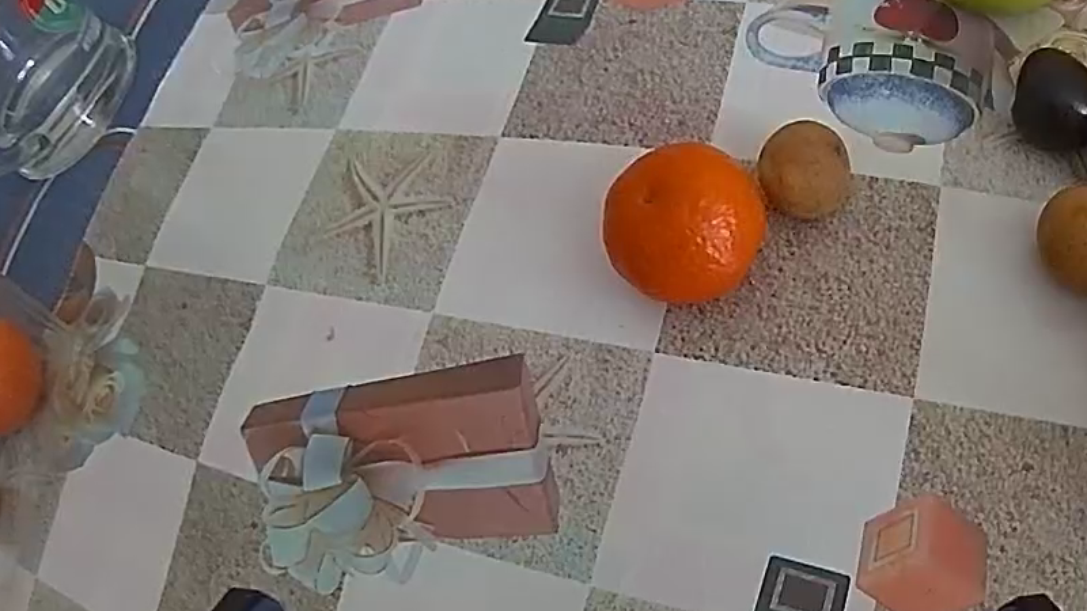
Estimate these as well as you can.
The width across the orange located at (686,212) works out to 39 mm.
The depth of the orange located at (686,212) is 193 mm.
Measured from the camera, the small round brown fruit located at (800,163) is 205 mm away.
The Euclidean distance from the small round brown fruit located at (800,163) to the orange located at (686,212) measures 36 mm.
